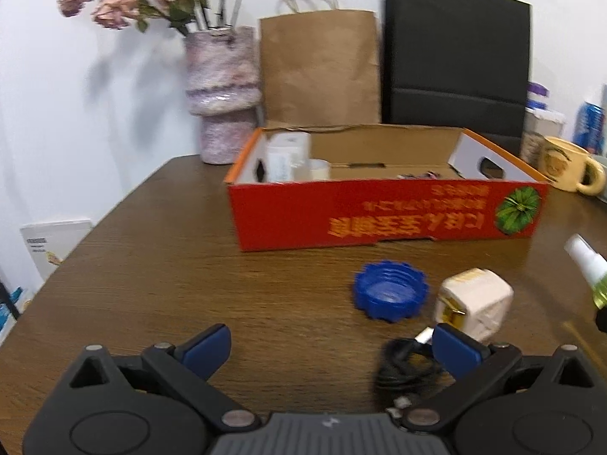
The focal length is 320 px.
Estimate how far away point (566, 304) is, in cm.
22.3
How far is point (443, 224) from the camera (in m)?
0.294
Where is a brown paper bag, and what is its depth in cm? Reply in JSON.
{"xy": [318, 58], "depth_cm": 46.3}
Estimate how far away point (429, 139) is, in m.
0.466
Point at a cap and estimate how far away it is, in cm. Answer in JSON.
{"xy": [391, 291], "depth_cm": 23.0}
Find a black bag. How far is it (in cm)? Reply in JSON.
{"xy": [457, 45], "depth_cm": 40.2}
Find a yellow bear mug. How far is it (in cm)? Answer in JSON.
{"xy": [565, 163], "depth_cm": 42.1}
